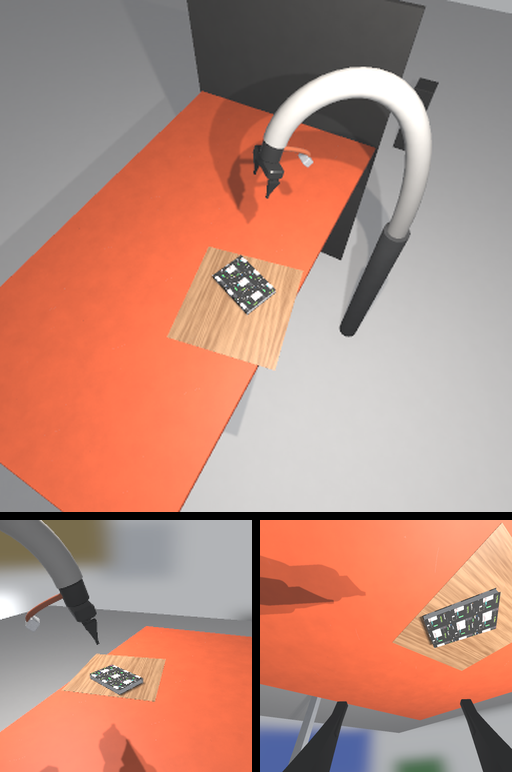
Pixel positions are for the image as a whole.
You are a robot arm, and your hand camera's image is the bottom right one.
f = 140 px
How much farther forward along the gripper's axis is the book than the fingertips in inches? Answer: 10.0
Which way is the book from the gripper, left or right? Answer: right
